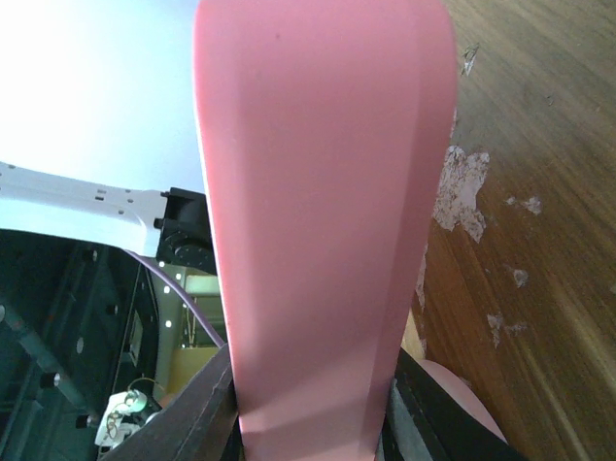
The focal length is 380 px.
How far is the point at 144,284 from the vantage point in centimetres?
434.6

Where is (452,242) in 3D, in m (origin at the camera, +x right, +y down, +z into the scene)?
(0.047, 0.004, 0.123)

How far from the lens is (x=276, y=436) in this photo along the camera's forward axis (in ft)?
0.255

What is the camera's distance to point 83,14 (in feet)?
1.750

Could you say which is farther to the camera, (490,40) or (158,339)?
(158,339)

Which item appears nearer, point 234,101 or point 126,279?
point 234,101

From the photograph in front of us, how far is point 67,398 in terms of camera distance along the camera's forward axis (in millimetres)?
3049

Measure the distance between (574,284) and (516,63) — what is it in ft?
0.188

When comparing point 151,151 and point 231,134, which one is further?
point 151,151

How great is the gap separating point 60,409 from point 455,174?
378.6cm

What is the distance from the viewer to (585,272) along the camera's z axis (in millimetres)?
76

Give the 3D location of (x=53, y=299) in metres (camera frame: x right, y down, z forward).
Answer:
(-2.054, 0.557, 3.052)

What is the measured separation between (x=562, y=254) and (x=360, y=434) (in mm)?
58

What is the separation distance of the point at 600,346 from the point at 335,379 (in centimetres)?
5.2

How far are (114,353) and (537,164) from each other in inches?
165.22

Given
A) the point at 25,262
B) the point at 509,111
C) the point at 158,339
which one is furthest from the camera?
the point at 158,339

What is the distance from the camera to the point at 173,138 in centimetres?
70.5

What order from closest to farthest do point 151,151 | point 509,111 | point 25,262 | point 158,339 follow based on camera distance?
point 509,111 → point 151,151 → point 25,262 → point 158,339

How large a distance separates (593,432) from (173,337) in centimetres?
446.7

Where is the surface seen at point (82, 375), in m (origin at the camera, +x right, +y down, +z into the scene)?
(-1.877, 1.202, 3.134)

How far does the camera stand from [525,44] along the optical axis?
0.094m

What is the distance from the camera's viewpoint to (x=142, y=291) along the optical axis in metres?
4.317

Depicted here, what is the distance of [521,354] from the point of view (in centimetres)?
9.2
